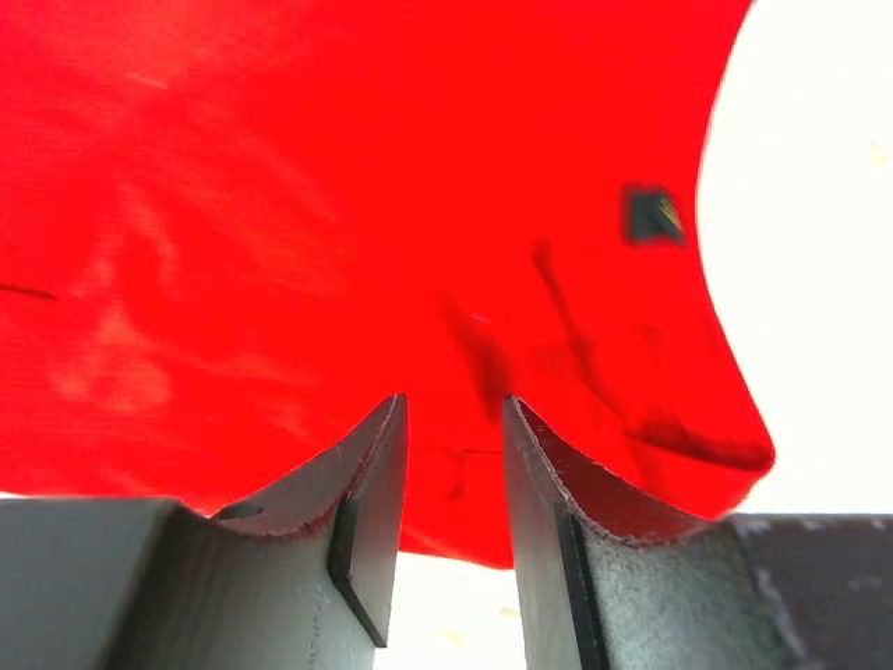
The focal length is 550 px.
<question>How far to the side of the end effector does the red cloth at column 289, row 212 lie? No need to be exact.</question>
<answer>Left 6 cm.</answer>
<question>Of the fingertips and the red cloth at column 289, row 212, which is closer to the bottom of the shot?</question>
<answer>The fingertips.</answer>
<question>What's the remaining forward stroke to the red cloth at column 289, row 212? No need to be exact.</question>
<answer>8 cm.</answer>
